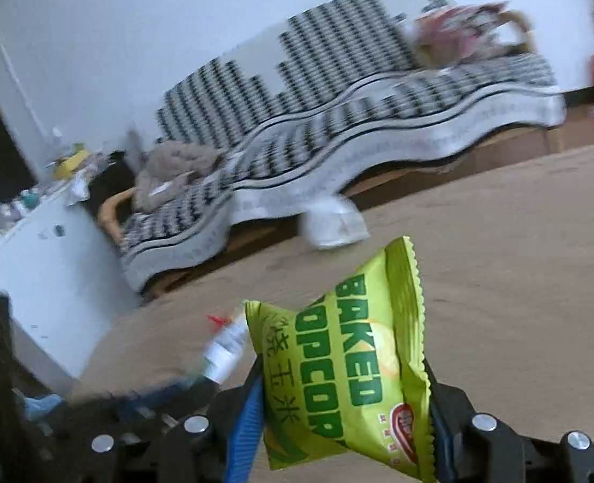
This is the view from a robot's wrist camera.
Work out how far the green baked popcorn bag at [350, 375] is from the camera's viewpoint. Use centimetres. Roughly 8.9 cm
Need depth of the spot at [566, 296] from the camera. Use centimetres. Roughly 20.8 cm
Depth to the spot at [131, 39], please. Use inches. Roughly 54.0 in
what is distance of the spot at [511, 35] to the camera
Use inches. Roughly 31.0 in
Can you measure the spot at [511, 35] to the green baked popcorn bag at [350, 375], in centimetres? Roughly 125.5 cm
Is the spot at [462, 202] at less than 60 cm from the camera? Yes
